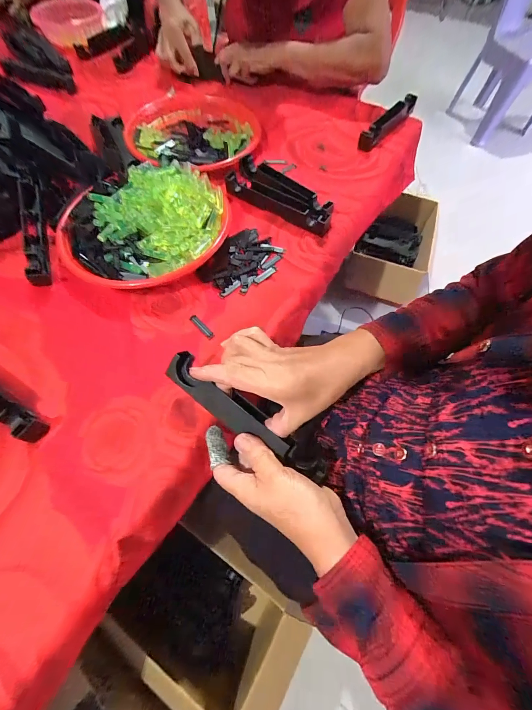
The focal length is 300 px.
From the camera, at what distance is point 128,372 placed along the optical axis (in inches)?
14.86

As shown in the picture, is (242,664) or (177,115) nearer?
(242,664)

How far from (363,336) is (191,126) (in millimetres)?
548

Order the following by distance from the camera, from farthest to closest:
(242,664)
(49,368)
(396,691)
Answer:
(242,664) > (49,368) > (396,691)

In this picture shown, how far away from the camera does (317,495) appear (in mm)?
259

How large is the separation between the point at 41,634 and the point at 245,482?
0.238 metres

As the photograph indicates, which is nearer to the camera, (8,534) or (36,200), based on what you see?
(8,534)

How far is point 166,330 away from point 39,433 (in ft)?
0.604

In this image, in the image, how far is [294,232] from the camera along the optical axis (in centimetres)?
48.7

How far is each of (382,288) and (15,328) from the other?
3.068 ft

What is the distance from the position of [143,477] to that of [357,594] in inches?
9.20

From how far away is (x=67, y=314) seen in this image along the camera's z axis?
0.416m

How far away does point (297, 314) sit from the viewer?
44.1 cm

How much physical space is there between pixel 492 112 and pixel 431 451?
2.463m

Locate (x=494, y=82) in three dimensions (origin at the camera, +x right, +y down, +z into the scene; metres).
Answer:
(1.404, -1.677, 1.834)

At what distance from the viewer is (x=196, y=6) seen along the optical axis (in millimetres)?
1451

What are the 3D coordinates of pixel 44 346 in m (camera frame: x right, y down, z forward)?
(-0.299, -0.012, 0.401)

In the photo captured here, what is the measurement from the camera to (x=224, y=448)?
12.76 inches

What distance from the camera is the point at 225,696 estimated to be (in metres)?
0.490

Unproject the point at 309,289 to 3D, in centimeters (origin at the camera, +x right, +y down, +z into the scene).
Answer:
(6.6, -9.9, 45.5)

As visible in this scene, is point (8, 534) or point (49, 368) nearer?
point (8, 534)

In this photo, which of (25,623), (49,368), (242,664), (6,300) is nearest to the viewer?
(25,623)

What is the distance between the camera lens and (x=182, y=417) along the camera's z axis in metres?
0.356
